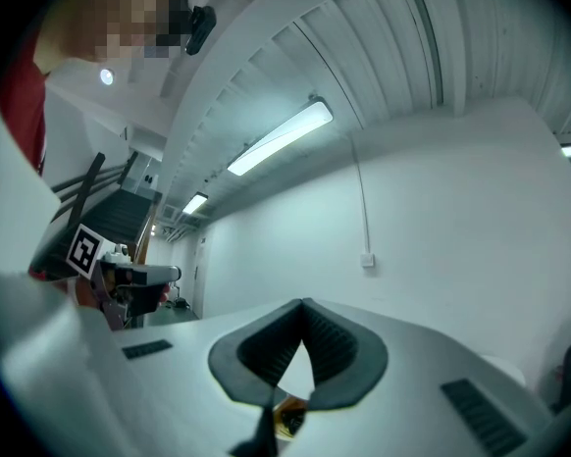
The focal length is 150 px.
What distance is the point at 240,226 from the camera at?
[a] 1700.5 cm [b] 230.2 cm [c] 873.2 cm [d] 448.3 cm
[b] 230.2 cm
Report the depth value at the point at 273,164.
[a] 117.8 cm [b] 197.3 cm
[b] 197.3 cm
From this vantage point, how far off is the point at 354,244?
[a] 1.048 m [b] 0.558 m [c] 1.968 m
[a] 1.048 m
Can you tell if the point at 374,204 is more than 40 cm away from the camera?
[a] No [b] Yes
[b] Yes
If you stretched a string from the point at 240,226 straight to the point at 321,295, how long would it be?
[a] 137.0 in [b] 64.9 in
[b] 64.9 in
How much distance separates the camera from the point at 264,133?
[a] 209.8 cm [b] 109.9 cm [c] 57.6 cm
[b] 109.9 cm
